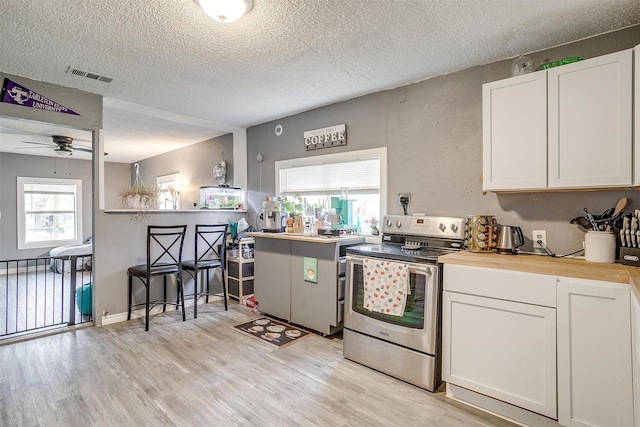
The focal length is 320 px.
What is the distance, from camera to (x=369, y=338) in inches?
95.8

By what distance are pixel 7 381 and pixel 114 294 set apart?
1270 millimetres

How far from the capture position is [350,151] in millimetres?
3461

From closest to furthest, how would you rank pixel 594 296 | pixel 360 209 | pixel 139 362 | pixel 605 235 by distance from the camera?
pixel 594 296 → pixel 605 235 → pixel 139 362 → pixel 360 209

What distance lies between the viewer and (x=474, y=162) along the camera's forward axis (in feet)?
8.57

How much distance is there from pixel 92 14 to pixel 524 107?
2.79 metres

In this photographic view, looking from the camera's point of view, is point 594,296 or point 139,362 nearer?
point 594,296

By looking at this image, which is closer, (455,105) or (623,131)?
(623,131)

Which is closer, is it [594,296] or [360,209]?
[594,296]

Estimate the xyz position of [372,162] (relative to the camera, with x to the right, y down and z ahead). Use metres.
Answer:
(0.55, -0.53, 3.35)

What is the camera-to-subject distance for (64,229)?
7031 millimetres

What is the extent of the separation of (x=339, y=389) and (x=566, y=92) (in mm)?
2380

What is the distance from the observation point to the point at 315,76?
2.88 metres

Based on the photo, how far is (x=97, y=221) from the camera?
134 inches

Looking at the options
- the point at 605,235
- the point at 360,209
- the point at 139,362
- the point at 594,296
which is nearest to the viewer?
the point at 594,296

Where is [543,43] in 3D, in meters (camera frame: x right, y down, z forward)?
(1.59, -1.21, 2.27)

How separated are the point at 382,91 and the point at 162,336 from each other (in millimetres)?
3201

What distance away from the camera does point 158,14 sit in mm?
1945

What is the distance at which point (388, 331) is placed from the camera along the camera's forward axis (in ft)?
7.58

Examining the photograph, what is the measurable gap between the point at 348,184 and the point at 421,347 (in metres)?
1.91

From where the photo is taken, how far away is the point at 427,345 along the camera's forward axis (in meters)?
2.13

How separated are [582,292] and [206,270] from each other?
386 cm

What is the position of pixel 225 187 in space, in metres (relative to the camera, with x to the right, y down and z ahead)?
(-1.39, -0.38, 4.69)
